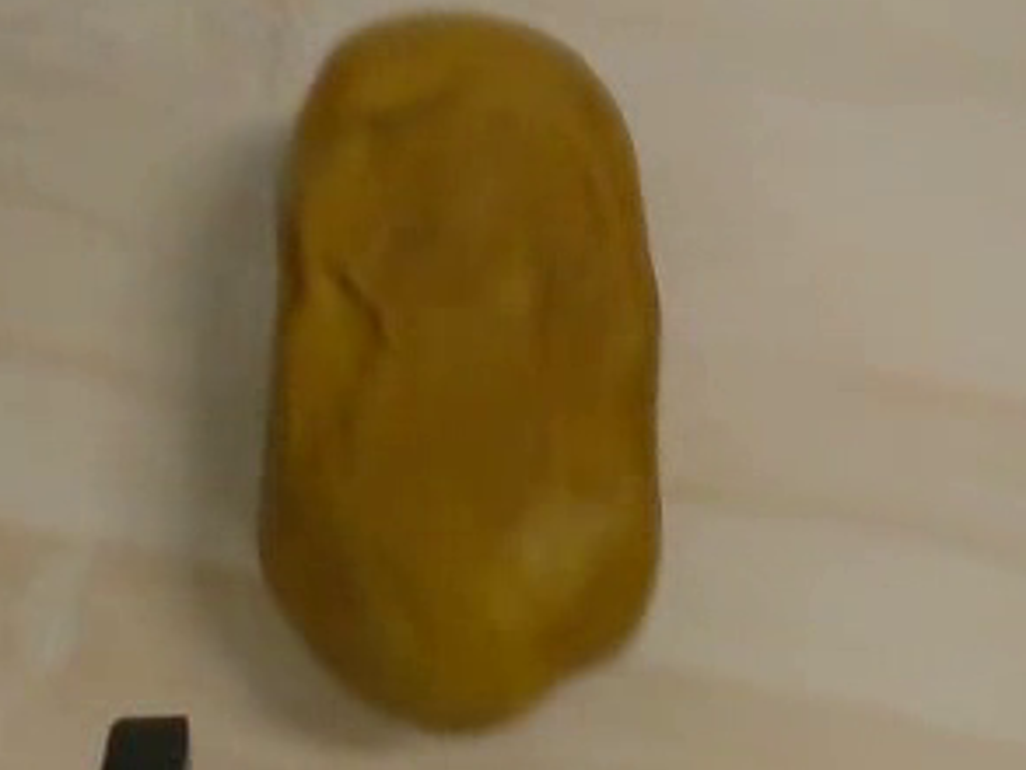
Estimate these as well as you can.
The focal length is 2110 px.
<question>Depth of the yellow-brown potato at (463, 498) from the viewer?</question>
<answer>24.1 cm.</answer>
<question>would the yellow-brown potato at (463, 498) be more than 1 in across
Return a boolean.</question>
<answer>True</answer>
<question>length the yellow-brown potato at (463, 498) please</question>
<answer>8.7 cm.</answer>
